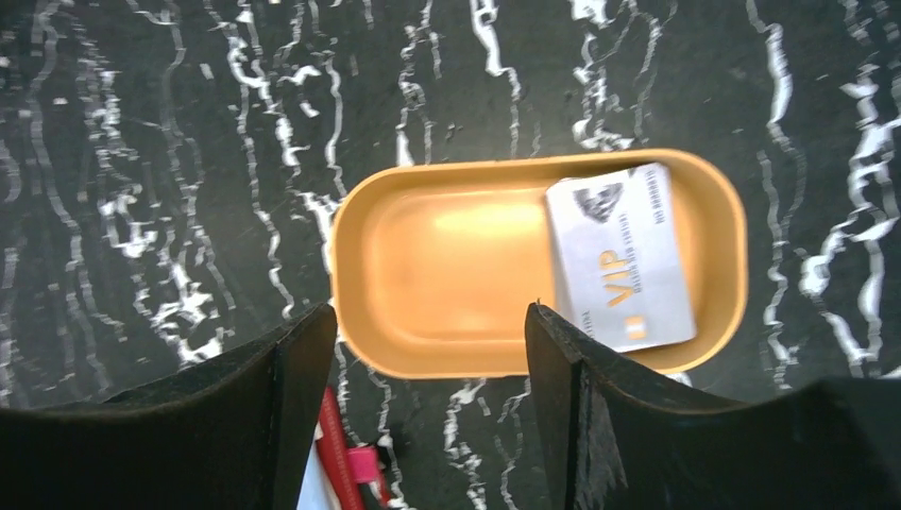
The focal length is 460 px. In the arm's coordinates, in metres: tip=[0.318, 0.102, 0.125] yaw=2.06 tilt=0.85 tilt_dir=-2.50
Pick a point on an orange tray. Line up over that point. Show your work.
Orange tray: pixel (442, 271)
Going straight down, the gripper lands at: (466, 284)
Gap right in the picture ≈ -0.014 m
Gap up in the picture ≈ 0.008 m
Picture right, in the arm's axes = (cos(yaw), sin(yaw)) = (cos(2.06), sin(2.06)) = (-0.470, 0.883)
Picture up, in the arm's axes = (-sin(yaw), cos(yaw)) = (-0.883, -0.470)
Move = gap right * picture right + gap up * picture up = -0.014 * (-0.470, 0.883) + 0.008 * (-0.883, -0.470) = (0.000, -0.016) m
Target = tip + move = (0.318, 0.102) + (0.000, -0.016) = (0.318, 0.086) m
Length of the move = sqrt(0.000^2 + (-0.016)^2) = 0.016 m
Already lined up (within 0.02 m)? 0.016 < 0.02, so yes
